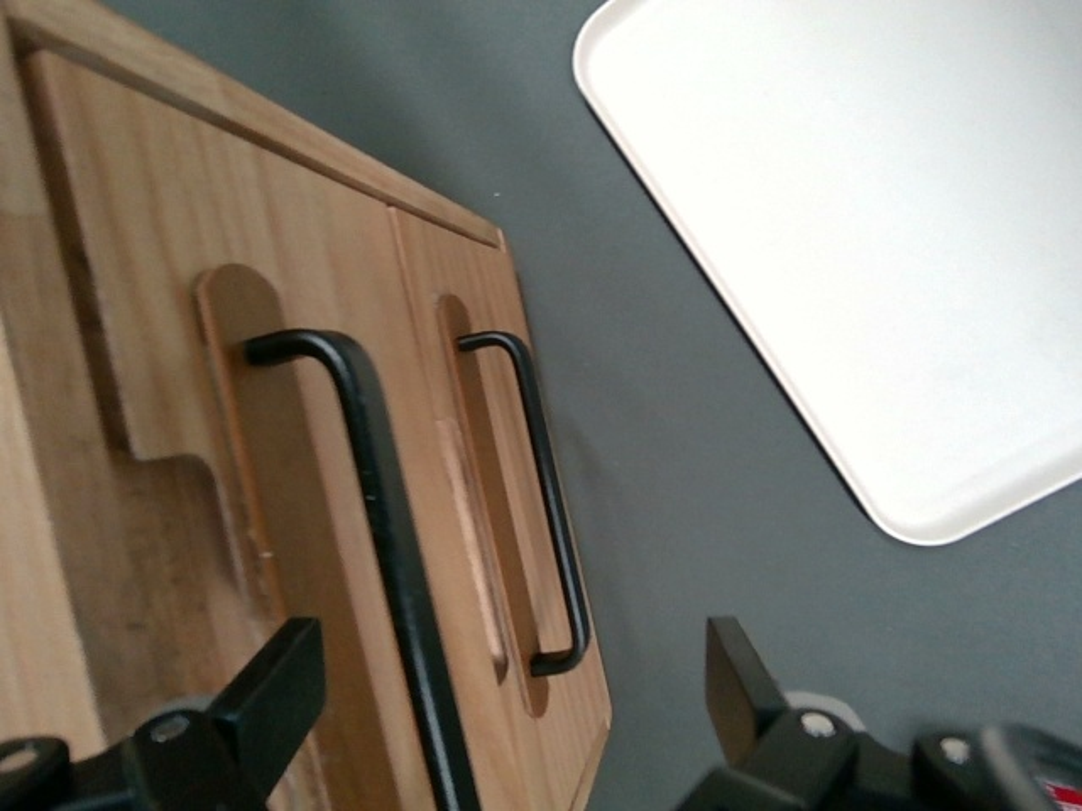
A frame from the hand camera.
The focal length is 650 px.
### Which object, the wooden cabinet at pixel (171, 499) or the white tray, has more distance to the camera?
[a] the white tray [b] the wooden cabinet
a

